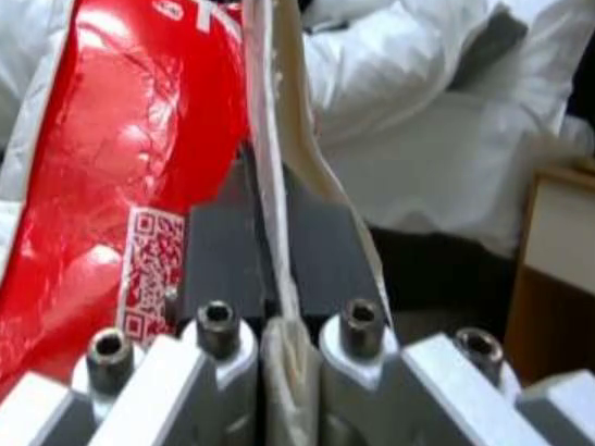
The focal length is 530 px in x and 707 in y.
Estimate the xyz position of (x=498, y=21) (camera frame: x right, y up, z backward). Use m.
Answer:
(0.395, 0.304, -1.115)

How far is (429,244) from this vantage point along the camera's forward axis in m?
1.106

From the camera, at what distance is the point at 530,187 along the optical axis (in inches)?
45.88

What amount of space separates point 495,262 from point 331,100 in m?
0.570

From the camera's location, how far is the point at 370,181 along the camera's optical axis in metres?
0.956

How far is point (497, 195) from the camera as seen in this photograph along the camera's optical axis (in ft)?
3.661

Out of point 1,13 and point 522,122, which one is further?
point 522,122

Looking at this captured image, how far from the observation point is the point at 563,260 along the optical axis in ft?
3.638

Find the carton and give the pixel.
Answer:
(120, 171)

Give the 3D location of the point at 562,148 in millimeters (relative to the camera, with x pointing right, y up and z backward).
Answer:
(545, 118, -1190)

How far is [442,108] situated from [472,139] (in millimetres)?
91

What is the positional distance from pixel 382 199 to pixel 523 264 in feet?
1.294

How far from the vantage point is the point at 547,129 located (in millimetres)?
1156

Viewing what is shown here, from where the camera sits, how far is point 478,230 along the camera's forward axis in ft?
3.627

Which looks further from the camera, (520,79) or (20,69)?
(520,79)

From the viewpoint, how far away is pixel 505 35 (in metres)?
1.180

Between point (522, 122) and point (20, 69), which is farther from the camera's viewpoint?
point (522, 122)

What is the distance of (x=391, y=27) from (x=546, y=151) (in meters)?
0.418
